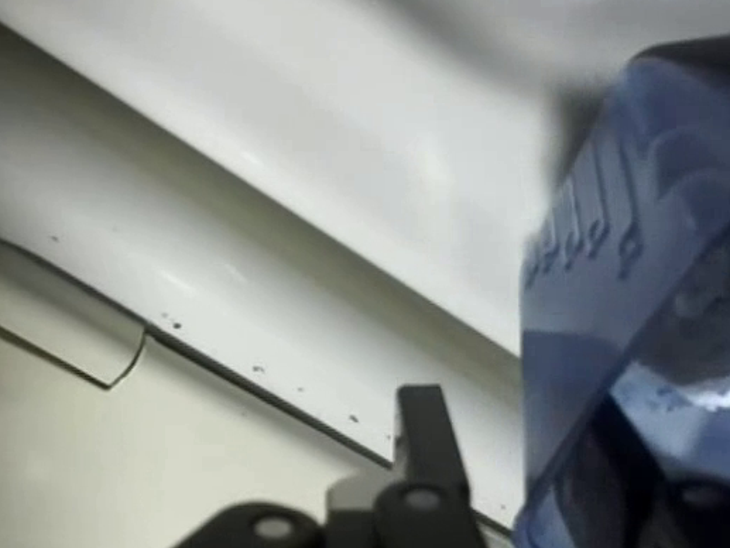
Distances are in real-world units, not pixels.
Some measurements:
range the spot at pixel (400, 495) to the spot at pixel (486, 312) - 10 cm.
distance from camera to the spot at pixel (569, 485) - 16 cm.
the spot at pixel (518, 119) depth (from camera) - 19 cm.
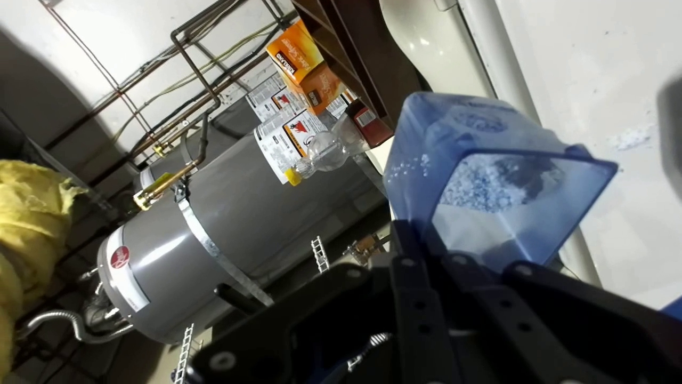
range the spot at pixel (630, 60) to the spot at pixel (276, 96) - 167 cm.
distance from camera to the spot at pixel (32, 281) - 138 cm.
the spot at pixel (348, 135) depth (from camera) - 78 cm.
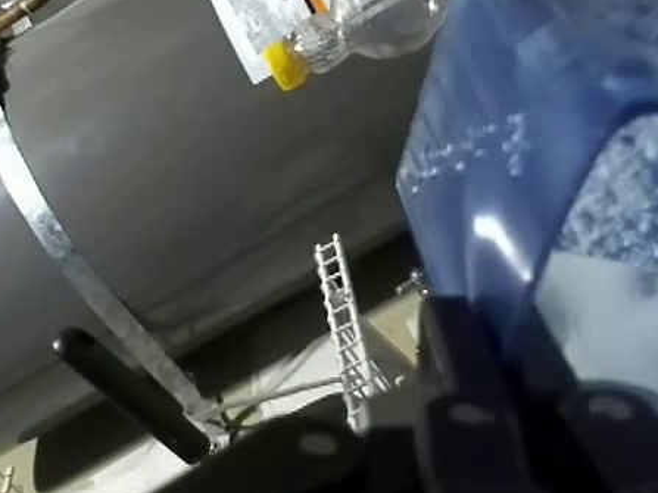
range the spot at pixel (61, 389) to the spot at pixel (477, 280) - 129 cm.
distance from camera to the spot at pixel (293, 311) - 133 cm.
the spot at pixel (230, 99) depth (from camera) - 121 cm.
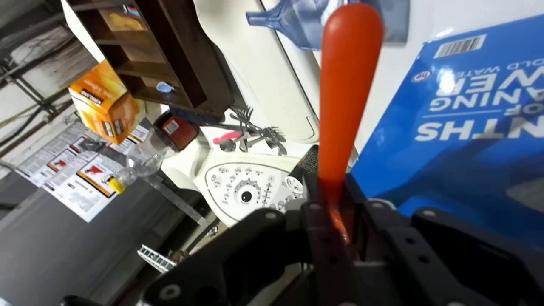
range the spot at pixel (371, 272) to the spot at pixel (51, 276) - 118 cm.
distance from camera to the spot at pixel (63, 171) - 107 cm.
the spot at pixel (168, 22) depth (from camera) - 53 cm.
